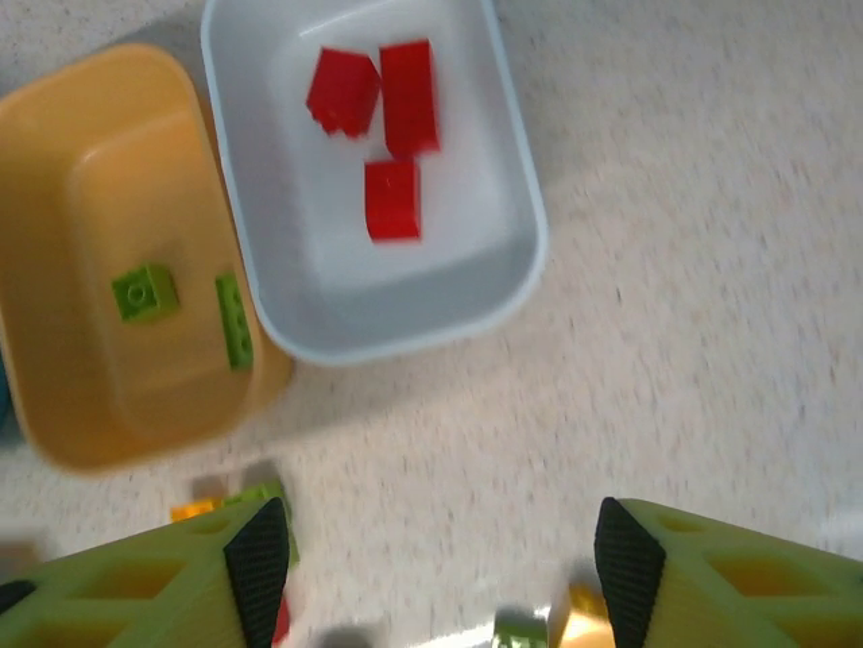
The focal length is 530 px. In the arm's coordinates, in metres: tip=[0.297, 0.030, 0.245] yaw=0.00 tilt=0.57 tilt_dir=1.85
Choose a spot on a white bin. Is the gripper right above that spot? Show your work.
White bin: pixel (445, 255)
Where the gripper would land: (506, 416)
Error right in the picture ≈ -0.036 m
Error up in the picture ≈ 0.100 m
Picture right, in the arm's axes = (cos(yaw), sin(yaw)) = (cos(0.00), sin(0.00)) = (1.000, 0.000)
Picture up, in the arm's axes = (-sin(yaw), cos(yaw)) = (0.000, 1.000)
Move = error right × picture right + error up × picture up = -0.036 × (1.000, 0.000) + 0.100 × (0.000, 1.000) = (-0.036, 0.100) m
New position = tip + move = (0.297, 0.030) + (-0.036, 0.100) = (0.261, 0.130) m
Length of the move = √((-0.036)² + 0.100²) = 0.106 m
Lined up (within 0.02 m)? 0.106 ≥ 0.02, so no
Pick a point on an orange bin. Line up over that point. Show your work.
Orange bin: pixel (120, 176)
Where the gripper would land: (506, 416)
Error right in the picture ≈ -0.273 m
Error up in the picture ≈ 0.170 m
Picture right, in the arm's axes = (cos(yaw), sin(yaw)) = (cos(0.00), sin(0.00)) = (1.000, 0.000)
Picture up, in the arm's axes = (-sin(yaw), cos(yaw)) = (0.000, 1.000)
Move = error right × picture right + error up × picture up = -0.273 × (1.000, 0.000) + 0.170 × (0.000, 1.000) = (-0.273, 0.170) m
New position = tip + move = (0.297, 0.030) + (-0.273, 0.170) = (0.024, 0.200) m
Length of the move = √((-0.273)² + 0.170²) = 0.322 m
Lined up already (within 0.02 m)? 0.322 ≥ 0.02, so no
